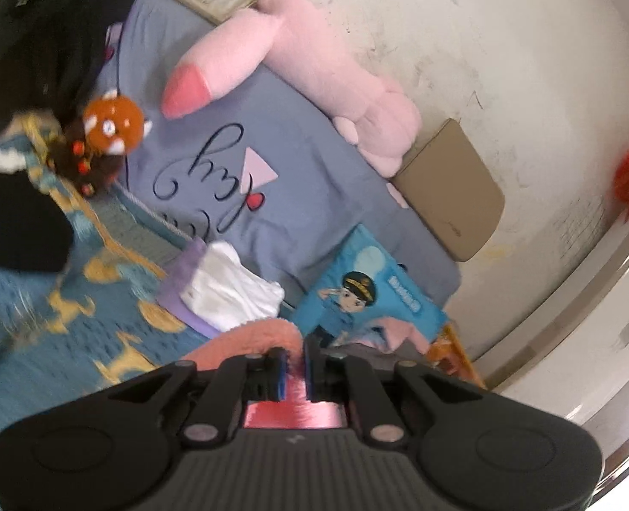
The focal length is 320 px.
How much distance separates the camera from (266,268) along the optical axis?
0.81m

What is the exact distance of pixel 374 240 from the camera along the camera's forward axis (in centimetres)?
83.5

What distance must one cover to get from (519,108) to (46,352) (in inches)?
55.50

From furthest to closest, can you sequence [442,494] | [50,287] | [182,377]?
1. [50,287]
2. [182,377]
3. [442,494]

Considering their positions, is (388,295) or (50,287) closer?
(50,287)

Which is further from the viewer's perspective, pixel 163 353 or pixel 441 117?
pixel 441 117

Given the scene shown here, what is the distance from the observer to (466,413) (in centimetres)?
6.2

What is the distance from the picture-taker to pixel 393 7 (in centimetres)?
73.9

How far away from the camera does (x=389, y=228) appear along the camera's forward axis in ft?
2.83

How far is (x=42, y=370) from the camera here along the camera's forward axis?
280 millimetres

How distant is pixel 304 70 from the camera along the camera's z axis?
706 mm

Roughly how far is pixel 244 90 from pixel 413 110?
0.46 metres

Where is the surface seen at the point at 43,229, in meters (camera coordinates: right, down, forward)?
(-0.460, -0.048, 0.392)

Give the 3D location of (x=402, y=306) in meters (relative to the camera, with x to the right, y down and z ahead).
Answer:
(0.240, 0.137, 0.833)

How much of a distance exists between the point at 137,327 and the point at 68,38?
0.65 meters

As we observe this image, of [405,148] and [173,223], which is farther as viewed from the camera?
[405,148]

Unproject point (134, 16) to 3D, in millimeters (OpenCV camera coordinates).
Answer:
(-471, -656, 566)

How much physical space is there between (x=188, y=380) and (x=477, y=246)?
1.02 meters

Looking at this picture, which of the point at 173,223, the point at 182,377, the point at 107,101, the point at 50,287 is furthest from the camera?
the point at 173,223

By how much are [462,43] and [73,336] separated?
125.0 cm

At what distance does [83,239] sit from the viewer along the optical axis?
49.7cm

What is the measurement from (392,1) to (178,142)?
781mm

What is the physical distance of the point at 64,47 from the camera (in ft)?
1.35
